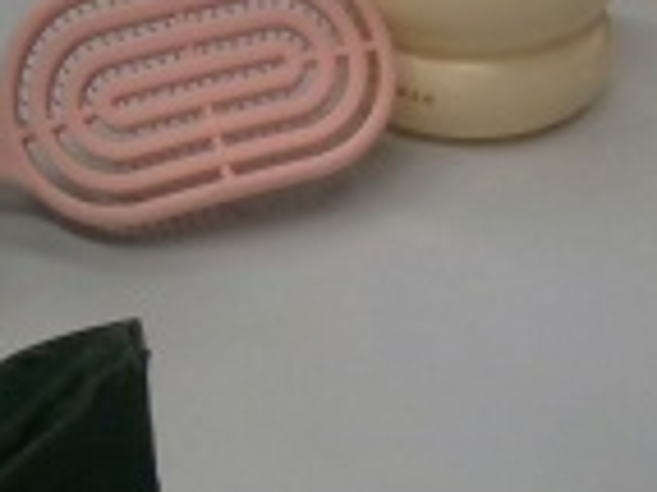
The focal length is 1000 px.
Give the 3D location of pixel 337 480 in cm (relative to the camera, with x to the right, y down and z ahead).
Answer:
(0.2, 5.4, 23.0)

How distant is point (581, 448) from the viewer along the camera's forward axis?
0.754ft

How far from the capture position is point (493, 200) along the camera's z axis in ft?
1.043

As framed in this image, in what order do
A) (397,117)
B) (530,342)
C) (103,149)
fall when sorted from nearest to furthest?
(530,342) → (103,149) → (397,117)

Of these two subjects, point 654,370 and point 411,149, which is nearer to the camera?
point 654,370

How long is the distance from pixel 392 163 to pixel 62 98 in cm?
10.4

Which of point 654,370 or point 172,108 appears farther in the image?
point 172,108

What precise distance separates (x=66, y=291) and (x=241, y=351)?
0.196 ft

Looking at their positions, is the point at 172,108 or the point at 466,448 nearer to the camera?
the point at 466,448

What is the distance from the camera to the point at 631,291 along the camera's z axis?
27.5cm

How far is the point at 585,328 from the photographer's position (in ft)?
0.866

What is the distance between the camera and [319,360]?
10.38 inches

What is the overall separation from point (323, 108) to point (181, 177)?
0.047m

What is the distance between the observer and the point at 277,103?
1.009 ft

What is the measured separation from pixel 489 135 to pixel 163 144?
0.107 meters

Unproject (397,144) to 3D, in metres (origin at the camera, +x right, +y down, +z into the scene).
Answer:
(0.025, -0.035, 0.350)

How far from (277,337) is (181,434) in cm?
4.0

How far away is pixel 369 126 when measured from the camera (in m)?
0.300

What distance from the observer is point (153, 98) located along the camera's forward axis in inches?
12.16

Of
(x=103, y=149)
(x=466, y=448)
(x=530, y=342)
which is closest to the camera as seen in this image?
(x=466, y=448)

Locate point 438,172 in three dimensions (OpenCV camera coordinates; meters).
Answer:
(0.037, -0.024, 0.334)

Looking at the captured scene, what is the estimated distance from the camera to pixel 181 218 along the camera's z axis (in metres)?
0.323

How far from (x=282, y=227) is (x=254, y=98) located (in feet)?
0.129
